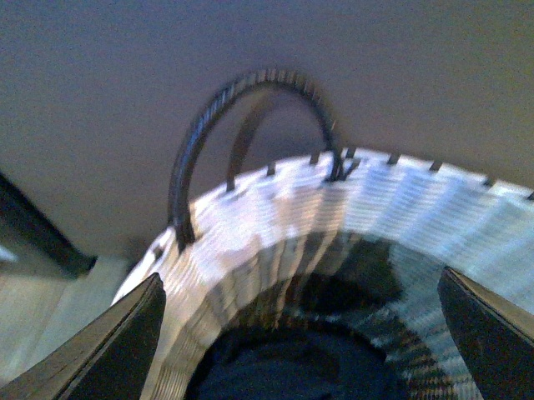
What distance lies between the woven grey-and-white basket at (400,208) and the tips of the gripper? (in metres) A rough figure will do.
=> 0.23 m
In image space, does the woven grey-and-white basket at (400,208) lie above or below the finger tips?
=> above
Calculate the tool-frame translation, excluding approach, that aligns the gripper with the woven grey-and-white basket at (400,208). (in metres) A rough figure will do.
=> 0.11 m right, 0.09 m down
